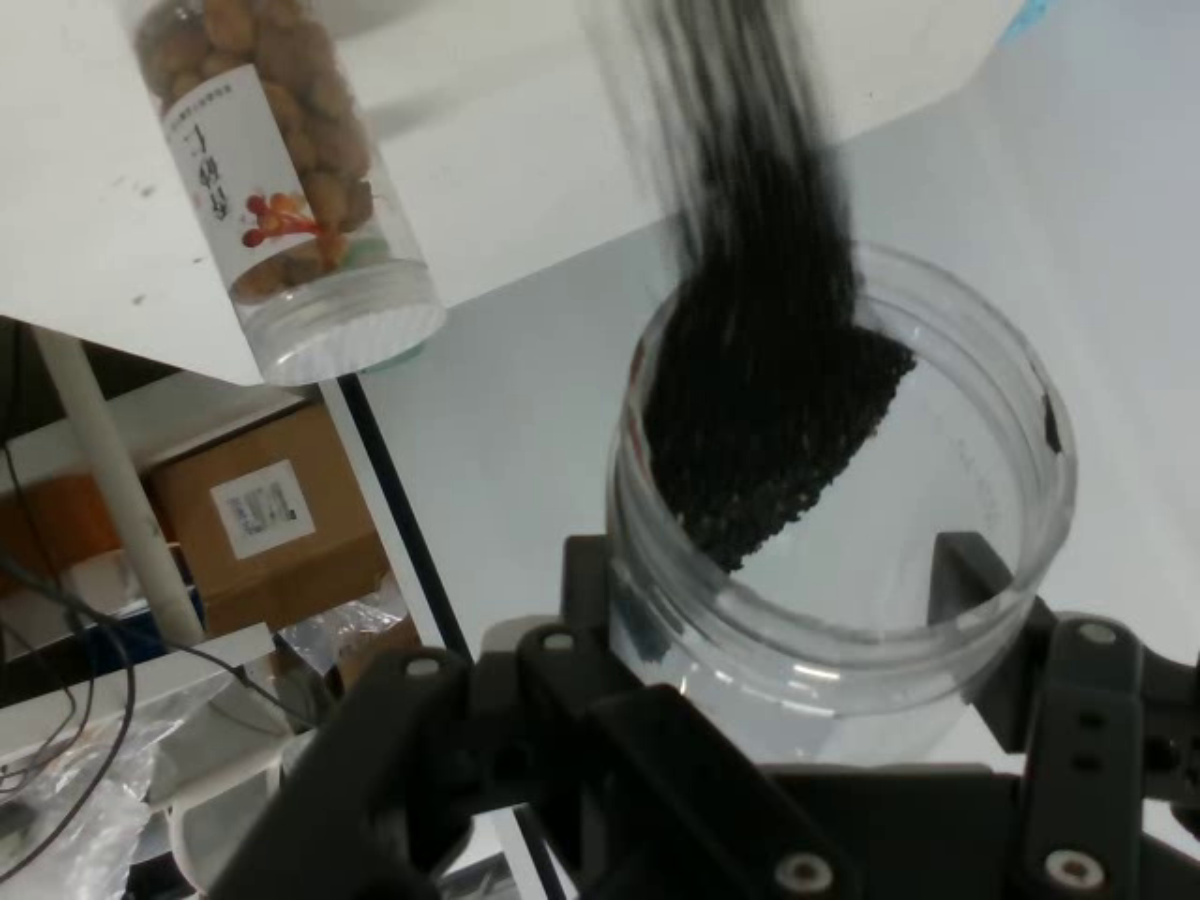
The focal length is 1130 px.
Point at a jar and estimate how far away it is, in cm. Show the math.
Pixel: (276, 158)
Edges: (194, 204), (365, 132)
Span in the image = √((365 - 194)² + (204 - 132)²) = 186 px
Real span ≈ 6.0 cm
Depth = focal length · real span / span in the image = 1130 · 6.0 / 186 = 36.5 cm
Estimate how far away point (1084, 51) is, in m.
0.913
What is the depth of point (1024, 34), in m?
0.938
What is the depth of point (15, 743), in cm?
90.0
